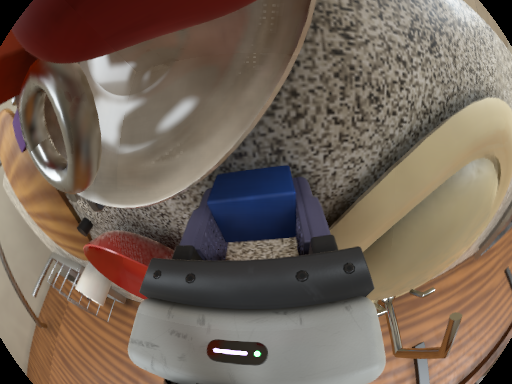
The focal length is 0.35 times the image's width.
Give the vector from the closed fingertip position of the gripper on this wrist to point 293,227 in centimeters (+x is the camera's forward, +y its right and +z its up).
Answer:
(-2.4, 2.2, -1.4)

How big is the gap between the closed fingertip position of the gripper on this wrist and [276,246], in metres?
0.066

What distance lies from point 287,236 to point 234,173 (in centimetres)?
5.4

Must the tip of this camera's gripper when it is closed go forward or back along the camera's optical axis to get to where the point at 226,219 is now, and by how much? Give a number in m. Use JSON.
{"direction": "back", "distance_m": 0.027}

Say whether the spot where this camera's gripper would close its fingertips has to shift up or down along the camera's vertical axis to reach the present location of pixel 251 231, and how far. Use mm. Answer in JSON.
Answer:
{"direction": "down", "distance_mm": 17}

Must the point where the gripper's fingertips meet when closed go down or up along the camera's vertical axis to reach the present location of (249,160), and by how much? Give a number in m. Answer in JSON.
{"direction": "up", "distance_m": 0.028}

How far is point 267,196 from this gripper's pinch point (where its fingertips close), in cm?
3.9

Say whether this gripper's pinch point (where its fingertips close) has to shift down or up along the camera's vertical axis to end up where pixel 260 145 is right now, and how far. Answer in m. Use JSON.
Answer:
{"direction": "up", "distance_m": 0.036}

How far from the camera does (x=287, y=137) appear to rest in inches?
4.02

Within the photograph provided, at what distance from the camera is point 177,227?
0.160 metres

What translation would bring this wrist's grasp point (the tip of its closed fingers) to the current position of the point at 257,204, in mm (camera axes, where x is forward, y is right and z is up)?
(-35, -1, 1)

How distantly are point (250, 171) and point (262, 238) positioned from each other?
0.045 meters

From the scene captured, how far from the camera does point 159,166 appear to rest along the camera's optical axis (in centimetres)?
7.9

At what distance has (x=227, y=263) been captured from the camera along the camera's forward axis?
0.216ft

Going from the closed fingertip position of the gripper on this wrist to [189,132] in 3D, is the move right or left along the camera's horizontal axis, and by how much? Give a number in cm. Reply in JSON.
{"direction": "left", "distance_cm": 3.4}

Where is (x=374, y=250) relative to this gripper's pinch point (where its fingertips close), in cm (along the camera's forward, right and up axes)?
(3.1, 13.3, -5.8)

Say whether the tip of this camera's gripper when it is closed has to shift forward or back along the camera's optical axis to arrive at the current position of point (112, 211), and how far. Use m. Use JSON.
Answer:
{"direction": "forward", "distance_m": 0.023}

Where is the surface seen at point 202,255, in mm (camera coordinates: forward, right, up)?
(86, -28, -33)

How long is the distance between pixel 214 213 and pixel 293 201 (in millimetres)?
46

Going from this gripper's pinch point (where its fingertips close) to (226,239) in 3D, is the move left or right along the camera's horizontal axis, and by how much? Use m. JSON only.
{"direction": "left", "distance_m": 0.022}
